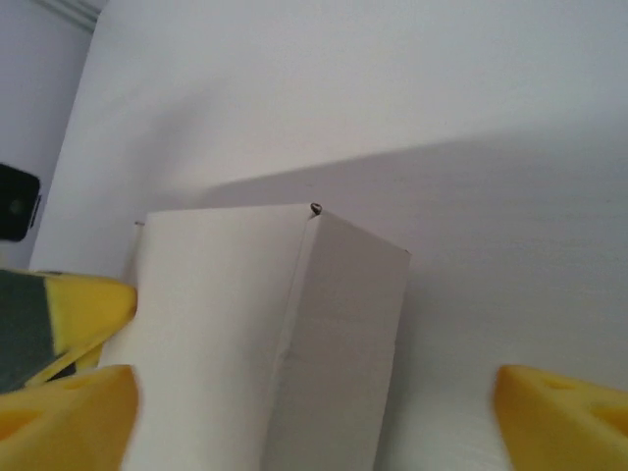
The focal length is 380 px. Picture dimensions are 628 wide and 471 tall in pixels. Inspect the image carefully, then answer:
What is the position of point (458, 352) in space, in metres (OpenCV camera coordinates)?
(0.043, 0.035, 0.114)

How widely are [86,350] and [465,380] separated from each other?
0.160 meters

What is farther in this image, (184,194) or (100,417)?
(184,194)

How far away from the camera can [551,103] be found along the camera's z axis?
4.39 inches

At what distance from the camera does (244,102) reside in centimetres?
23.5

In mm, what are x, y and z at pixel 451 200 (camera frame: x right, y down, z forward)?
(45, -11, 127)

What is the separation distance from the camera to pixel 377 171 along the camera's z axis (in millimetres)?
152

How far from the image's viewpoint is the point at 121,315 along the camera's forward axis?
0.573 ft

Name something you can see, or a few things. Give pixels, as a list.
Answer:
- box [217, 294]

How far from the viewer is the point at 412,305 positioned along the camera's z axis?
128 millimetres

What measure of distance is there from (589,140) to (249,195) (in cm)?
15.3

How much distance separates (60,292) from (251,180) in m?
0.105

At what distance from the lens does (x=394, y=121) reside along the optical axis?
15.1 centimetres

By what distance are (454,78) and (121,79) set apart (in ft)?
1.439

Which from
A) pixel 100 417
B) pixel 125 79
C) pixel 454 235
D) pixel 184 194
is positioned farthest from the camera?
pixel 125 79

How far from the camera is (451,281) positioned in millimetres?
121

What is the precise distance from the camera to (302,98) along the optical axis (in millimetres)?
195

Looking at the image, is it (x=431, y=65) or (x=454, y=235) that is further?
(x=431, y=65)
